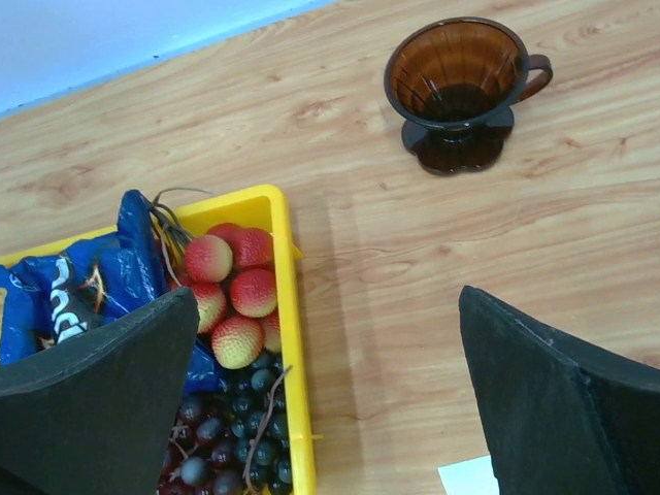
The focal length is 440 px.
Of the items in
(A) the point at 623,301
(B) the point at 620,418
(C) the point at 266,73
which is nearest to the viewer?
(B) the point at 620,418

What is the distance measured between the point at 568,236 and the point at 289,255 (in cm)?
21.9

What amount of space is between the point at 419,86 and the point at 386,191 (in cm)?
9.4

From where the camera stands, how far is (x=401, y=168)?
1.340 ft

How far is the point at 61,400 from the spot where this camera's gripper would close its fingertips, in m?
0.085

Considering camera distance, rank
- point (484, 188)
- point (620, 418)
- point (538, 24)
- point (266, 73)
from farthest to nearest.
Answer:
point (266, 73), point (538, 24), point (484, 188), point (620, 418)

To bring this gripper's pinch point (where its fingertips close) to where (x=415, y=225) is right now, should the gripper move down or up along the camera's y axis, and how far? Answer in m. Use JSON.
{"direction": "up", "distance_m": 0.036}

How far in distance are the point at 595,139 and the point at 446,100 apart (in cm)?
12.8

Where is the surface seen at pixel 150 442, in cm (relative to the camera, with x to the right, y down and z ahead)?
(-4.5, 4.9, 11.0)

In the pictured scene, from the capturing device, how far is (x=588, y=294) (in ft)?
1.069

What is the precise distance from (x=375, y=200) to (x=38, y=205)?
0.411 m

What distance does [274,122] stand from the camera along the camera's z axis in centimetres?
47.2

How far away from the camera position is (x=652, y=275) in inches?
12.54

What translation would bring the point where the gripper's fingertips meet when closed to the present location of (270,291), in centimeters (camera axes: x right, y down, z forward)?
(-3.7, 1.5, 17.8)

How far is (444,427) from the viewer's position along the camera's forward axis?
31.9 cm

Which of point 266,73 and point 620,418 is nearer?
point 620,418

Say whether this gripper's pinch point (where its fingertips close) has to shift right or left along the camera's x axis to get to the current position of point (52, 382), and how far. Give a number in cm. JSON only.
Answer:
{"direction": "left", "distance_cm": 4.0}

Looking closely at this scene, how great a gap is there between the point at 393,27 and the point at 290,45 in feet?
0.392

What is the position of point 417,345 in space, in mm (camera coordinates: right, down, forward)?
(68, 77, 346)

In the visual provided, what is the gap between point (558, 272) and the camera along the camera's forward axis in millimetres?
337

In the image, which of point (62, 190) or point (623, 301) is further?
point (62, 190)

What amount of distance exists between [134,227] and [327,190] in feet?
0.572

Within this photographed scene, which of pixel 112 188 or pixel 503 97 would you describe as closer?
pixel 503 97

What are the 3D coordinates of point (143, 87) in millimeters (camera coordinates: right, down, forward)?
(-235, -202, 553)

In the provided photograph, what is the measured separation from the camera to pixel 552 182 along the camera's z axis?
364 mm

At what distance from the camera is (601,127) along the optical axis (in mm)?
370

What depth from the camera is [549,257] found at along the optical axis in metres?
0.343
